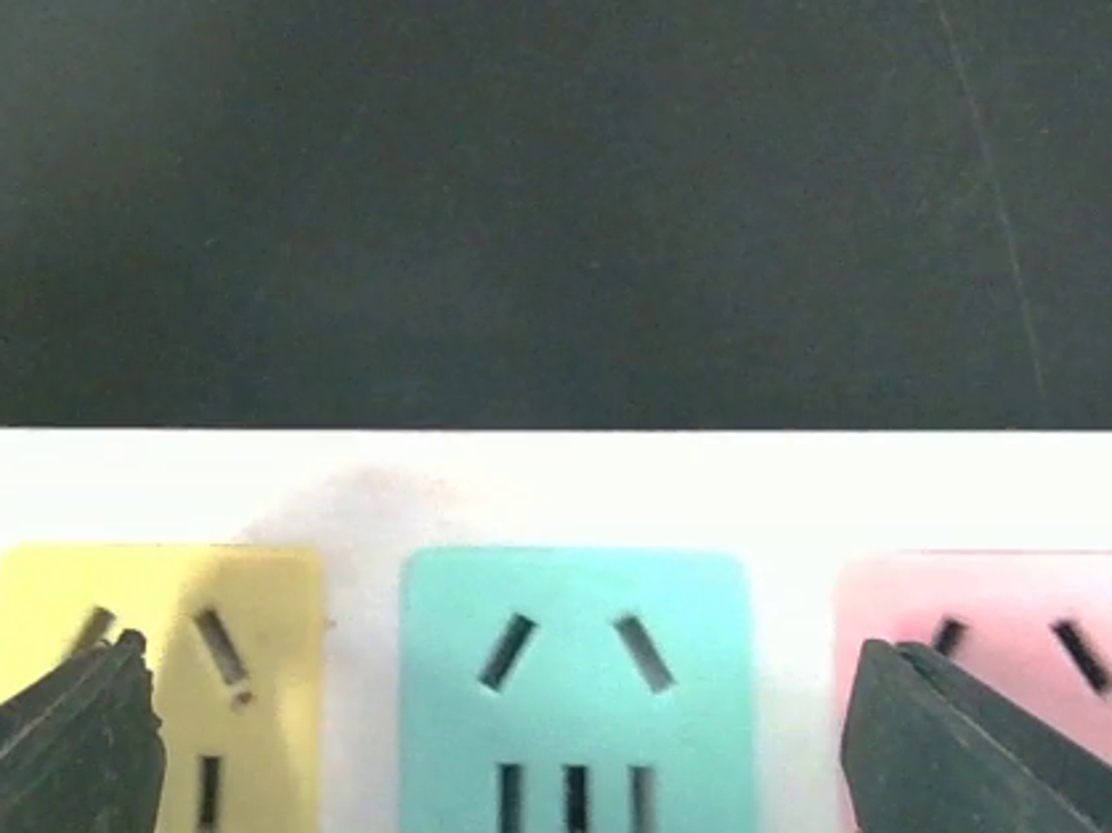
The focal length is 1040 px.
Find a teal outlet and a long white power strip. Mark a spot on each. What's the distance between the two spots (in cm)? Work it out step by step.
Teal outlet: at (577, 738), depth ≈ 9.7 cm
Long white power strip: at (789, 508), depth ≈ 10.2 cm
Difference in the image plane ≈ 3.0 cm
Depth difference = 10.2 - 9.7 = 0.5 cm
Total distance = √(difference in the image plane² + depth difference²) = √(3.0² + 0.5²) = 3.0 cm
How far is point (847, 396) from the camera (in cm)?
13.4
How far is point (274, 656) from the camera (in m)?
0.100
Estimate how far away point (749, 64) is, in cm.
14.4
